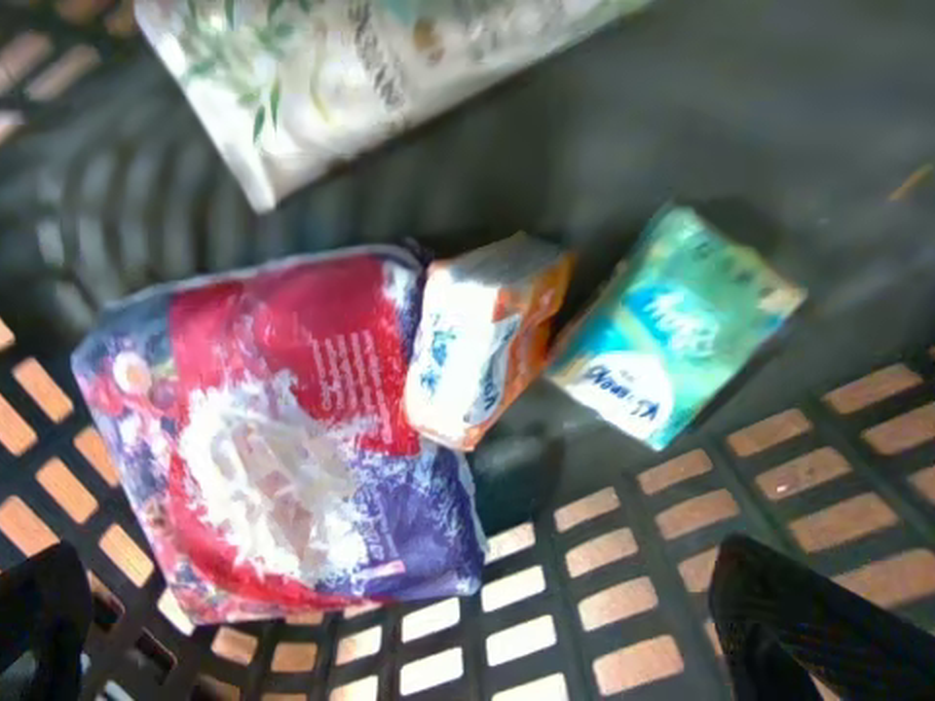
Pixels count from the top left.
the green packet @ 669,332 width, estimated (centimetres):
5
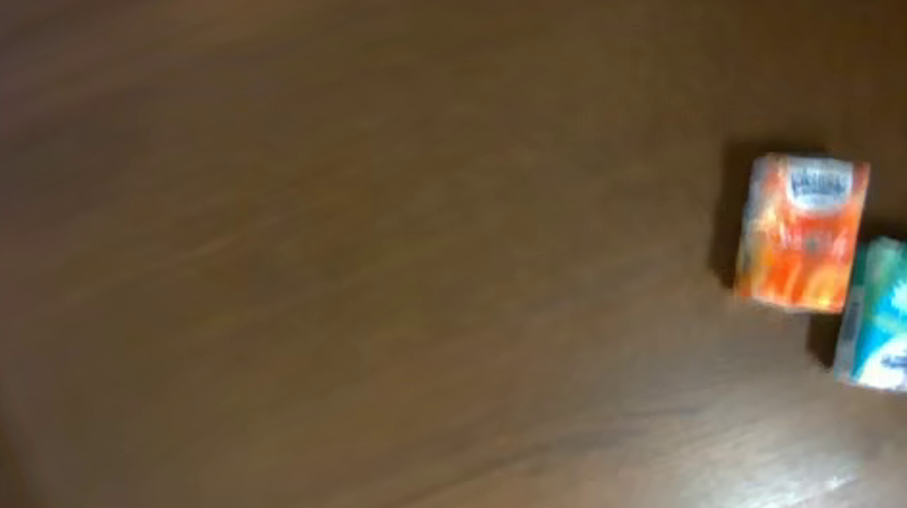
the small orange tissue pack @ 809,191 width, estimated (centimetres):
6
